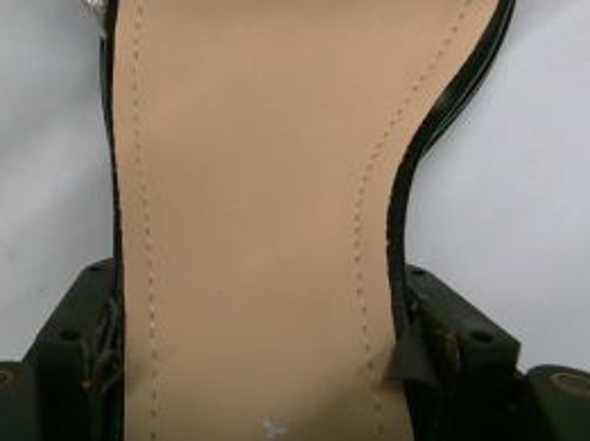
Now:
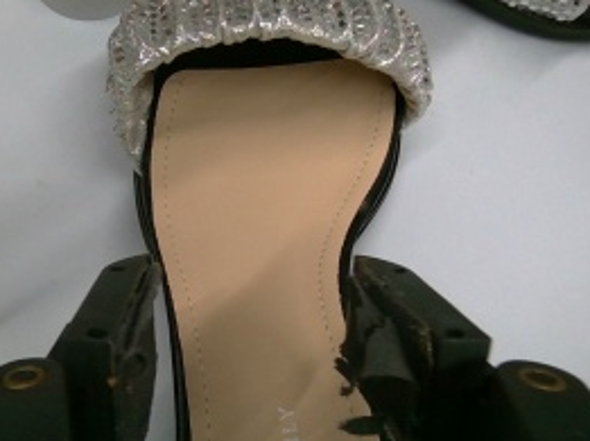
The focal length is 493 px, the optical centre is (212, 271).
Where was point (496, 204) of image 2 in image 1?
[514, 97]
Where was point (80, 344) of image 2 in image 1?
on the gripper
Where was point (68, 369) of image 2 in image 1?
on the gripper
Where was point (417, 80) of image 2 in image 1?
out of view
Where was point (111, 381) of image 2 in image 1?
on the gripper
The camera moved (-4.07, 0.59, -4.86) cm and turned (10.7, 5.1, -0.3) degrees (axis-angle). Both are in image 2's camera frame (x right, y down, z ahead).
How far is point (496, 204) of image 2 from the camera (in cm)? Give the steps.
Same point in image 1: (514, 97)
Lens distortion: small
Without the rotation = (514, 97) rotated by (-10.7, -5.1, 0.3) degrees = (446, 202)
Disparity in x = 446 - 496 = -50 px
Pixels from centre = 446 - 212 = 234 px
Depth = (focal length * move right - pixels from centre * move ahead) / disparity = (493 * (-4.07) - 234 * (-4.86)) / (-50) = (-2006.51 - (-1137.24)) / (-50) = -869.27 / (-50) = 17.4 cm
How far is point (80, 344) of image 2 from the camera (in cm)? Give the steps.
Same point in image 1: it moves with the camera, so can't triangulate
Depth by eye ≈ 7.4 cm
